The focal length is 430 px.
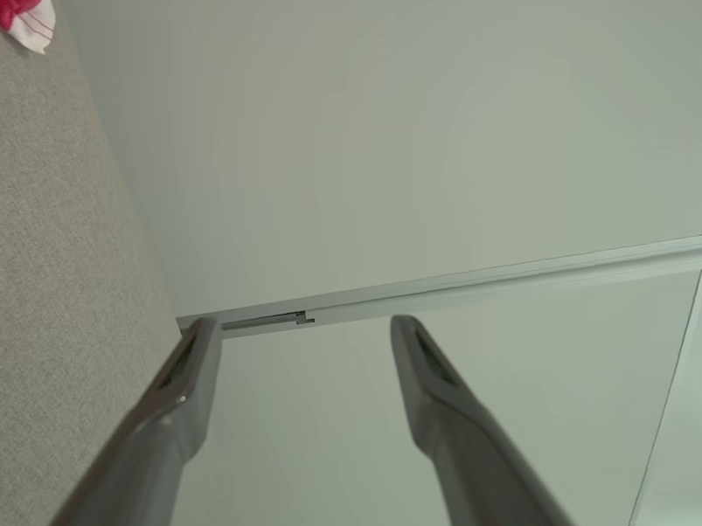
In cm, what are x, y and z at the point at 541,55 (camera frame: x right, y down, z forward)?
(27.2, -29.7, 65.2)

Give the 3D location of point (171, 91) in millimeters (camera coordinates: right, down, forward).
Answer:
(-251, -242, 598)

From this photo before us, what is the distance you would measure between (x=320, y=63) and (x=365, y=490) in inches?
36.13

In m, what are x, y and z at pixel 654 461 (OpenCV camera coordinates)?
(0.780, 0.511, 1.097)

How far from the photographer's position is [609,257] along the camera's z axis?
819 mm

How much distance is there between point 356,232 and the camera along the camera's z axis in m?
0.729

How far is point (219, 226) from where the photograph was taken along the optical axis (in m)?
0.688

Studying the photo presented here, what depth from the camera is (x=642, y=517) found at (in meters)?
1.207

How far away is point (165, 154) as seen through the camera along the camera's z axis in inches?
24.82

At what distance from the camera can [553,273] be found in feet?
2.701

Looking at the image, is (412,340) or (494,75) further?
(494,75)

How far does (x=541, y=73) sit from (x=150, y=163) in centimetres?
59.1

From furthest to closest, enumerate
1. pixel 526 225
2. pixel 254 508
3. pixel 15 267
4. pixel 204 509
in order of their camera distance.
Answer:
1. pixel 254 508
2. pixel 526 225
3. pixel 204 509
4. pixel 15 267

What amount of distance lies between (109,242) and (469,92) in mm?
549

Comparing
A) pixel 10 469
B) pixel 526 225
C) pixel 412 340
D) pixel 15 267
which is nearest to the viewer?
pixel 412 340

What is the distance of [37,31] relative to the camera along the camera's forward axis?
241mm

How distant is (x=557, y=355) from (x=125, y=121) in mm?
900

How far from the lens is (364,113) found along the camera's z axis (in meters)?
0.652

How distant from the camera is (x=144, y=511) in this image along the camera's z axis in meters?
0.059

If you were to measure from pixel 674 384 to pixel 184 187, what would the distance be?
1.111 metres

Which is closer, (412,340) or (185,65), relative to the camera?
(412,340)

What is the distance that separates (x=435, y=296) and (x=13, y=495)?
0.717 metres
